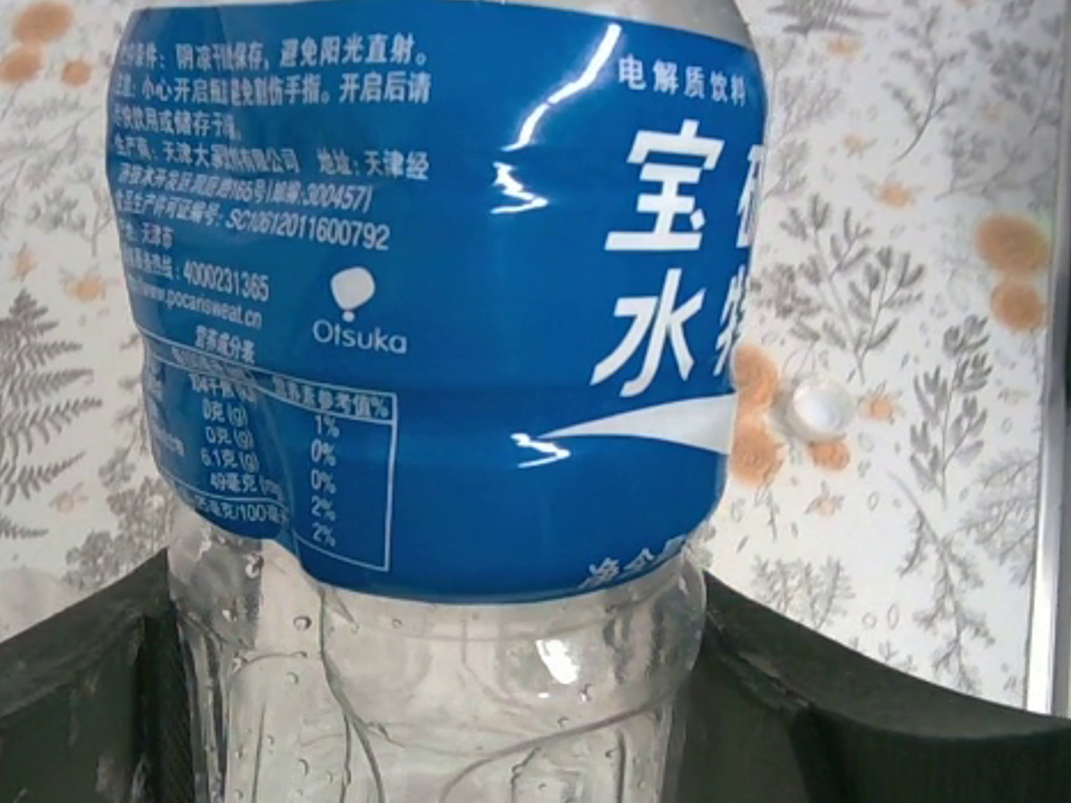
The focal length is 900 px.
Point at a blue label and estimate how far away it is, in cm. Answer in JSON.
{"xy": [439, 235], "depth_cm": 6.5}
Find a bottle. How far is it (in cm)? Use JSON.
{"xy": [439, 115], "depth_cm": 6.2}
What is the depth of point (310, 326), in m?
0.071
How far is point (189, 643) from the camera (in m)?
0.111
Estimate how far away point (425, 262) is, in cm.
6.5
